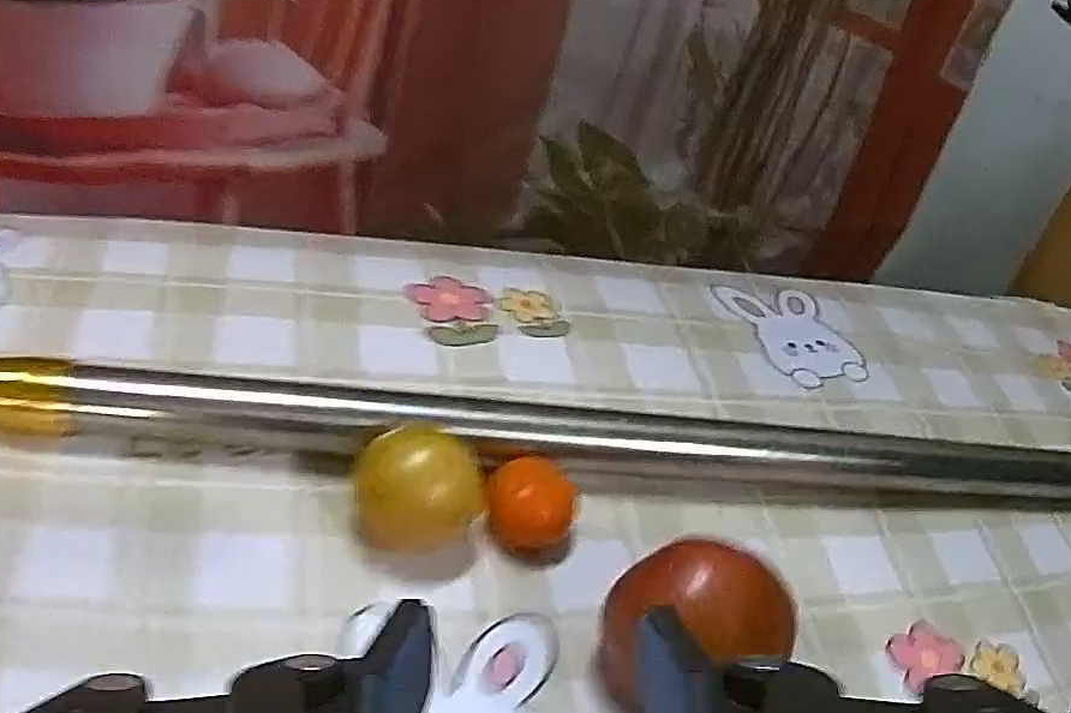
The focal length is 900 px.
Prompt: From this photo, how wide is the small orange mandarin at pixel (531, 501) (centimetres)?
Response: approximately 3.5 centimetres

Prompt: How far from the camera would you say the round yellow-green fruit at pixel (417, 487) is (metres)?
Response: approximately 0.310 metres

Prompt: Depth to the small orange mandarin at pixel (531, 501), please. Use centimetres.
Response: approximately 33.4 centimetres

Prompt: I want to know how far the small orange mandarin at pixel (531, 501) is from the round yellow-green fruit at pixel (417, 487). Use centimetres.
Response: approximately 4.7 centimetres

